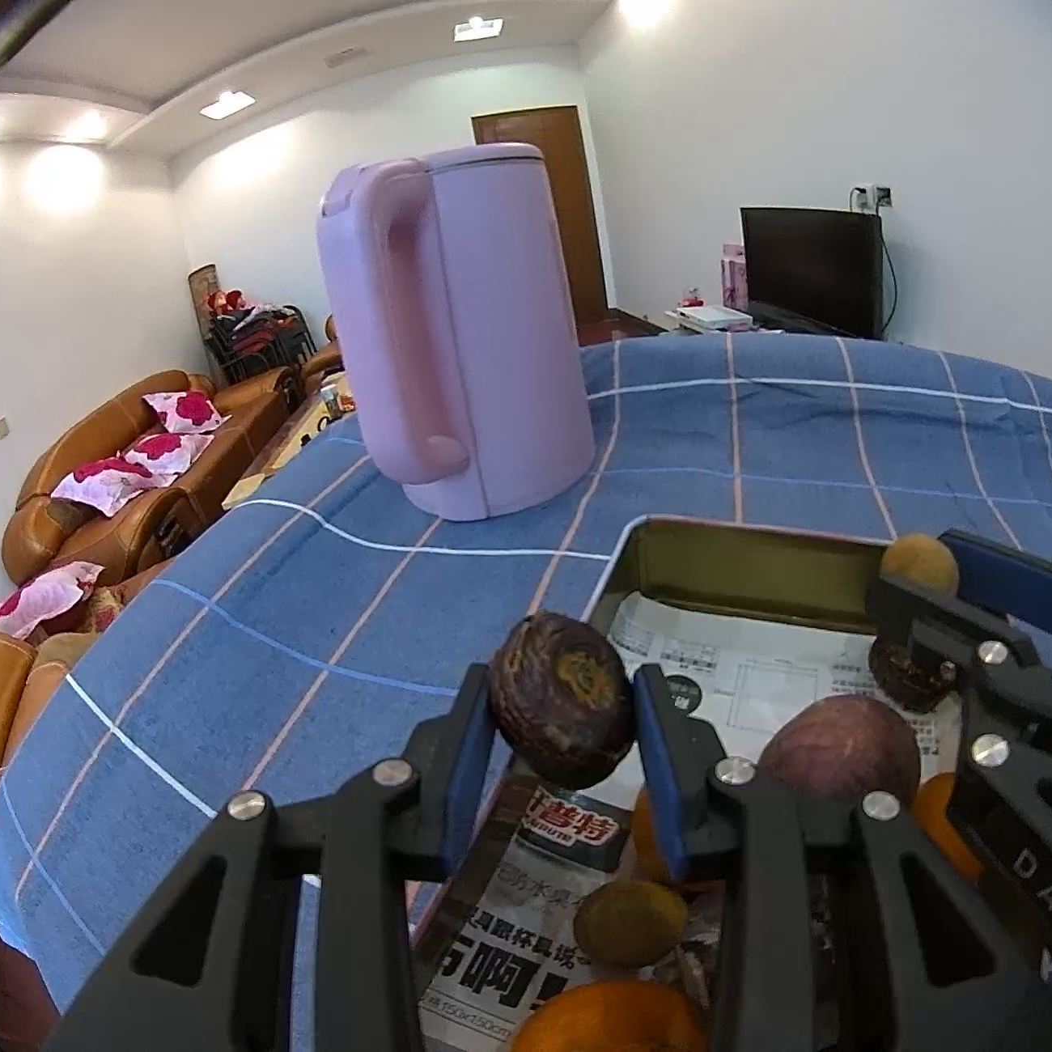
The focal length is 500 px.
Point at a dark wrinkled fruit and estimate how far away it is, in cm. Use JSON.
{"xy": [562, 692], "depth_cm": 10.2}
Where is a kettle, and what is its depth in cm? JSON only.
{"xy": [440, 250], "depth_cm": 20.2}
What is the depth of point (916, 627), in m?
0.093
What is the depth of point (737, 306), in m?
1.975
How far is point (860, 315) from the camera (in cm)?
124.7
